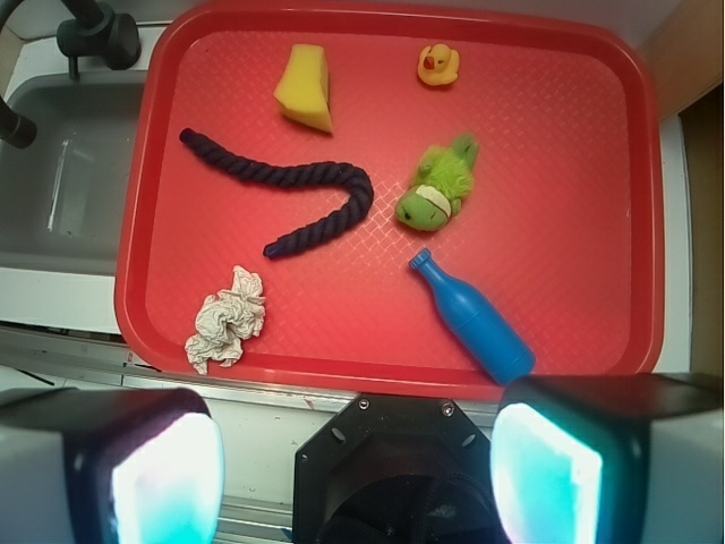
Tell me the distance from the viewpoint to pixel (637, 177). 293 millimeters.
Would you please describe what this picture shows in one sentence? A robot gripper is positioned by a red tray holding a yellow sponge-like wedge, a rubber duck, a dark twisted rope, a green plush toy, a blue bottle and a crumpled pale piece of paper or cloth, with a grey sink to the left.
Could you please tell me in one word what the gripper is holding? Nothing
Depth reading at pixel (334, 94)? 319 millimeters.
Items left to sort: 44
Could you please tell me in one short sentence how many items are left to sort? There are 44 items left to sort.
Tell me how much more distant pixel (92, 100) is than the tray @ (589, 169). 57 millimeters.
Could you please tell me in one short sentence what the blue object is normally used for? A bottle is normally used for holding liquids.
